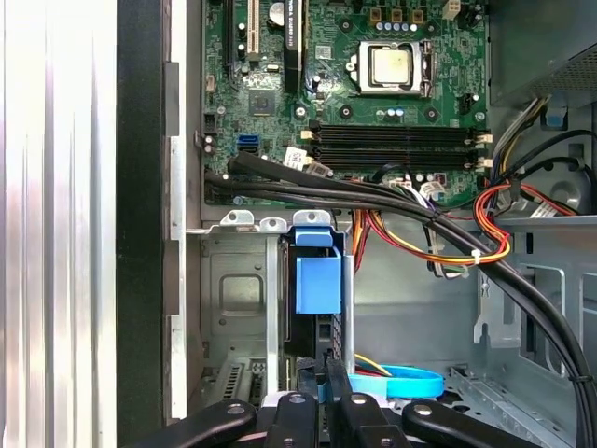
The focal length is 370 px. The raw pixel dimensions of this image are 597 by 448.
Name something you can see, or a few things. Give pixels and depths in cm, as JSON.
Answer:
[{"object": "motherboard", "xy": [344, 93], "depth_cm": 31.5}, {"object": "disk", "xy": [317, 285], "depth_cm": 17.0}]

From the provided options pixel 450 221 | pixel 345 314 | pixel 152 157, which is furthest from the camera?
pixel 450 221

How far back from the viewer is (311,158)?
29.7 centimetres

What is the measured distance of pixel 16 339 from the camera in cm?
31.4

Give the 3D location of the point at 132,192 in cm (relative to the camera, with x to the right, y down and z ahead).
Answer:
(-6.7, -1.5, 14.9)

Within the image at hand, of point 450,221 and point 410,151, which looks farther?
point 410,151

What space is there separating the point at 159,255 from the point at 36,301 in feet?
0.794

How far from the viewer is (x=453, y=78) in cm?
32.1

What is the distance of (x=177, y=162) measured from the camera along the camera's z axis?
157 millimetres

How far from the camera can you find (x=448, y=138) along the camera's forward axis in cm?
31.3

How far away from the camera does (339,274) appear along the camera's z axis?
0.563 feet

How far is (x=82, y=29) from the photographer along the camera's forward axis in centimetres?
31.7

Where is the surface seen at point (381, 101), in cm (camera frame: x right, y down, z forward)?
(7.2, -11.0, 31.7)

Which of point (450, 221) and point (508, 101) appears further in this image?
point (508, 101)

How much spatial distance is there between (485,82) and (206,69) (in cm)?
24.3

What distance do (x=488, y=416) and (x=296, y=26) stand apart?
297mm

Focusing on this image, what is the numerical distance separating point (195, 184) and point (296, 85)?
105mm

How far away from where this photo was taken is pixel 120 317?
149 millimetres
